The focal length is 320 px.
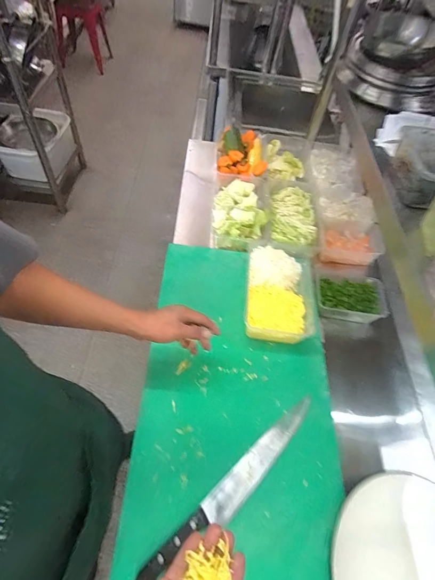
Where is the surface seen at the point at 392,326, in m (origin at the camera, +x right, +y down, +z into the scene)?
(0.431, 0.090, 0.790)

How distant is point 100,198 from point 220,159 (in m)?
1.324

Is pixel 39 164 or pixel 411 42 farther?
pixel 39 164

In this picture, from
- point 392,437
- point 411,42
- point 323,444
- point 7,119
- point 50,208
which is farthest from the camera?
point 50,208

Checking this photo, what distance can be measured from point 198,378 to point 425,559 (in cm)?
48.1

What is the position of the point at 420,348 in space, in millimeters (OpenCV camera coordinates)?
(509, 147, 800)

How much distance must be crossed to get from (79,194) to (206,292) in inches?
66.14

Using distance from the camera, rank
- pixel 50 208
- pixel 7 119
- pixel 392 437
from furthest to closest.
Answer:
pixel 50 208 → pixel 7 119 → pixel 392 437

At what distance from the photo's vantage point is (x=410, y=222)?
24.72 inches

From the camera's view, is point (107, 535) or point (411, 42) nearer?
point (107, 535)

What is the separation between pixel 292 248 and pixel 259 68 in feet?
3.947

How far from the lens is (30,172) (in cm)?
173.8

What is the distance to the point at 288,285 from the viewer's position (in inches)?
31.83

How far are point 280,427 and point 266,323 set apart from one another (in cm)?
21.4

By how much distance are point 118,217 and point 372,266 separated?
1.597 m

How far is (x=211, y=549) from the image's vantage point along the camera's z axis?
362mm

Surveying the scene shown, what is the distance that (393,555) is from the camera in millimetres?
527

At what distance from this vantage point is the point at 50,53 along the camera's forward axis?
66.59 inches

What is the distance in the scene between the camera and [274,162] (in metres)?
1.113

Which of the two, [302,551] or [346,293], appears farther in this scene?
[346,293]

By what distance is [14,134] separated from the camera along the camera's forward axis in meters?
1.630

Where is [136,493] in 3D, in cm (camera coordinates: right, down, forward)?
(-14.1, 35.5, 55.8)

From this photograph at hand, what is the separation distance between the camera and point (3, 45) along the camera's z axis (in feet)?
4.084
